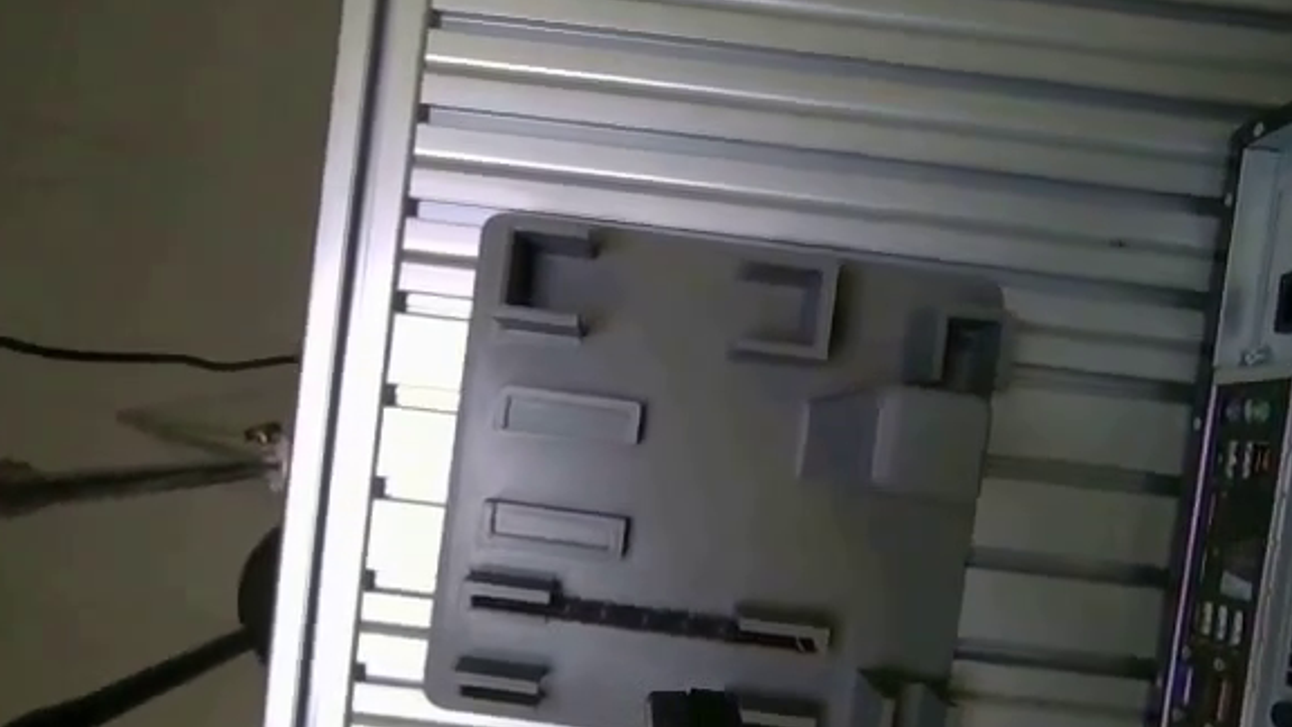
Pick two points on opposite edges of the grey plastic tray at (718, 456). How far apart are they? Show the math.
Real size ≈ 21.6 cm
Edge pixels: (455, 457), (972, 524)
Size in the image = √((972 - 455)² + (524 - 457)²) = 521 px
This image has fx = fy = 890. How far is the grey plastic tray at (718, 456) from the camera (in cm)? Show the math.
Distance = focal length · real size / size in the image = 890 · 21.6 / 521 = 36.9 cm
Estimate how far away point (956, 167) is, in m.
0.37
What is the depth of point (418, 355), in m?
0.37
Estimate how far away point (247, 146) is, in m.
1.16
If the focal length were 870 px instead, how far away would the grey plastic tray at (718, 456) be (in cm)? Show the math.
Distance = focal length · real size / size in the image = 870 · 21.6 / 521 = 36.1 cm
